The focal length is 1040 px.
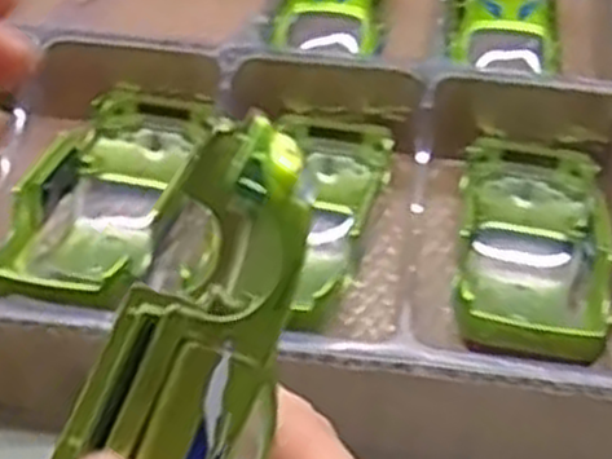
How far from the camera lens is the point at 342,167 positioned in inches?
16.93

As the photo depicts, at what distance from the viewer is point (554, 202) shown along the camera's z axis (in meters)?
0.420

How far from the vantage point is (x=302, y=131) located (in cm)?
43.6

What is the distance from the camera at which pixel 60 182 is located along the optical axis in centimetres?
40.6

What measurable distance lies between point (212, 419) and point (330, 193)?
9.75 inches

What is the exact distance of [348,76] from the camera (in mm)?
427

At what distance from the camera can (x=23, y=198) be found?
37.6 cm

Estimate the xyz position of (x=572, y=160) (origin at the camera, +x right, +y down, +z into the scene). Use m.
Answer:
(0.109, -0.028, 0.423)

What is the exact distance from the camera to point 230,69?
0.413 m

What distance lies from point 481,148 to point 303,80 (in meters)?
0.079

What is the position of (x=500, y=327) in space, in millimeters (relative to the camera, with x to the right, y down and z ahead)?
(60, 30, 319)

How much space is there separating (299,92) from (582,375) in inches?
7.09

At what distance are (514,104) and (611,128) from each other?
0.128 ft

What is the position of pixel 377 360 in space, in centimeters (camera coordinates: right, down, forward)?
(2.2, 4.0, 31.4)

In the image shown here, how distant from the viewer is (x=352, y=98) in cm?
42.9

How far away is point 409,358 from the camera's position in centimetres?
31.3
